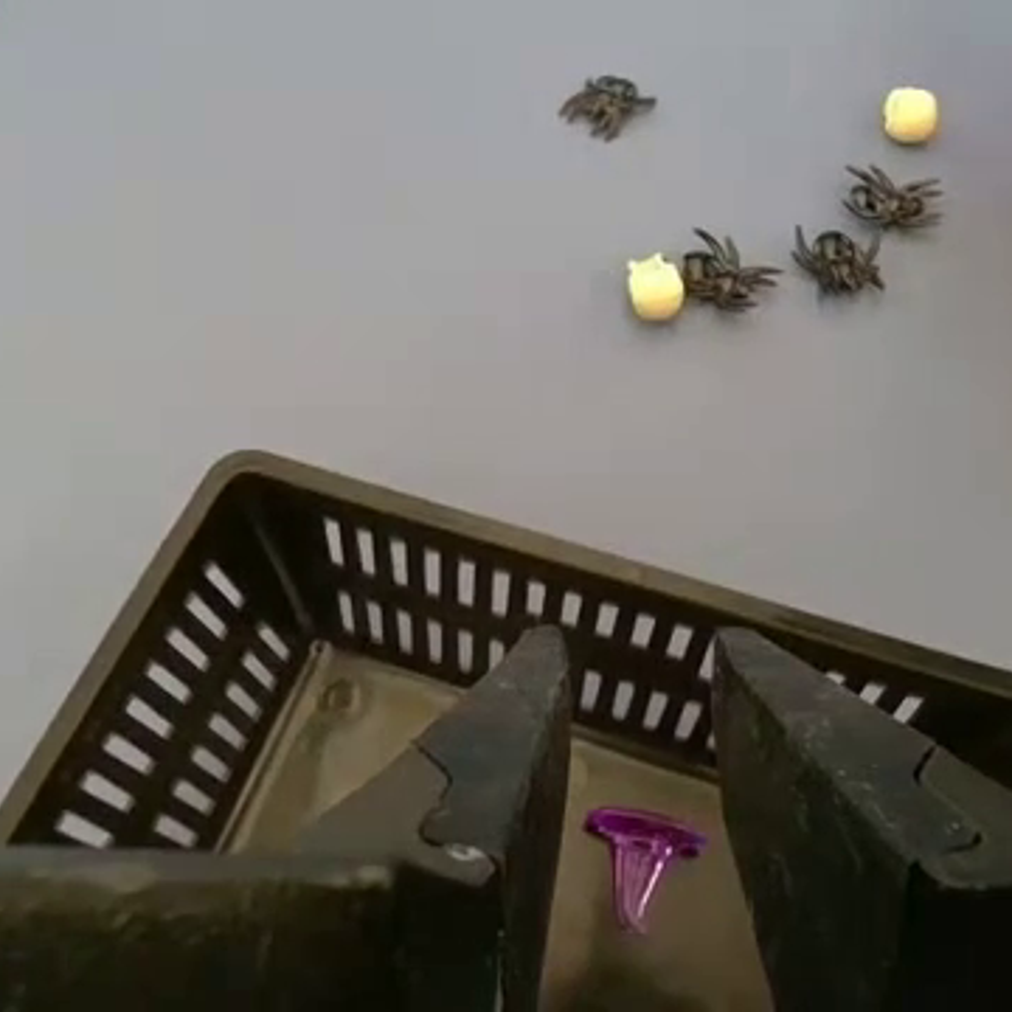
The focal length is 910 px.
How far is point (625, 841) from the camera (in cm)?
18.0
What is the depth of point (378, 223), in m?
0.279
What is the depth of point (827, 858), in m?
0.070
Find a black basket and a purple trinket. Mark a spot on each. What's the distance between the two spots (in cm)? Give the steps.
Black basket: at (327, 633), depth ≈ 19.9 cm
Purple trinket: at (639, 850), depth ≈ 18.0 cm
Difference across the image ≈ 7.7 cm
Depth difference = 19.9 - 18.0 = 1.9 cm
Distance = sqrt(difference across the image^2 + depth difference^2) = sqrt(7.7^2 + 1.9^2) = 7.9 cm
